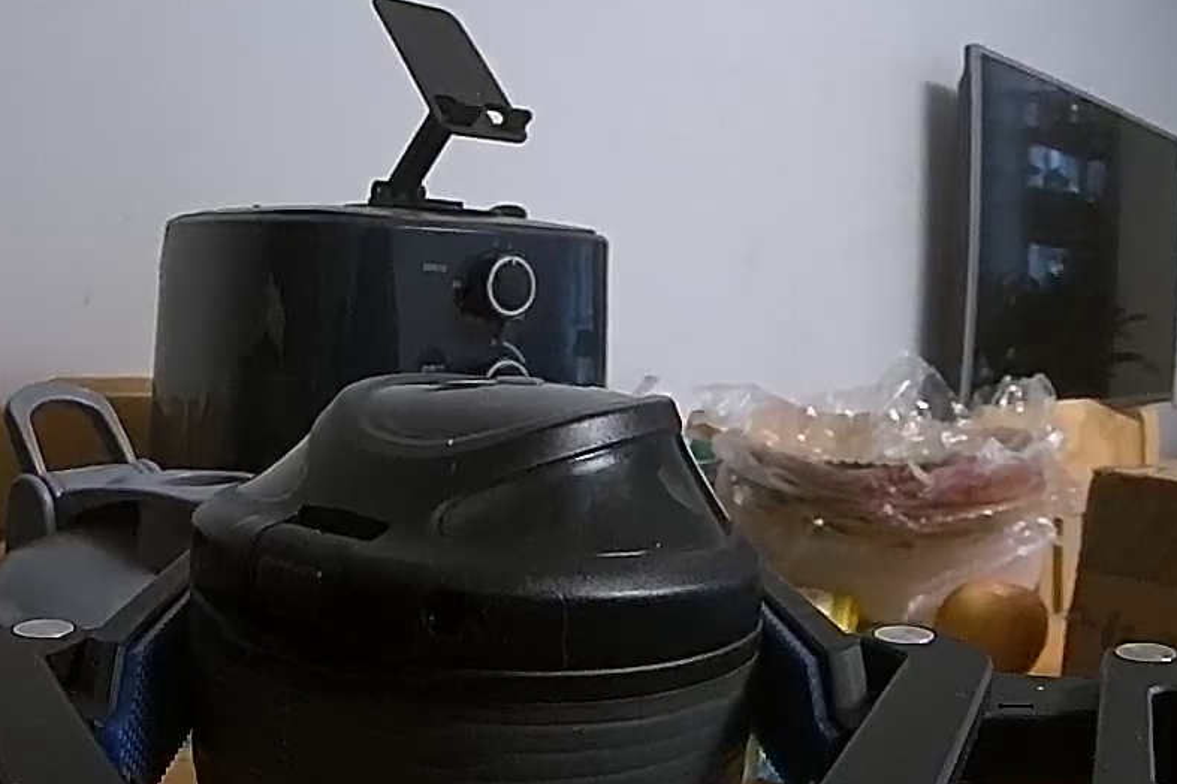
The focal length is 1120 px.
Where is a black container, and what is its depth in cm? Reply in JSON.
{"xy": [473, 635], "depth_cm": 9.5}
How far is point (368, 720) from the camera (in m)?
0.10
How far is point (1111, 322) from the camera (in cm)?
183.3
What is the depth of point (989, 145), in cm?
155.1
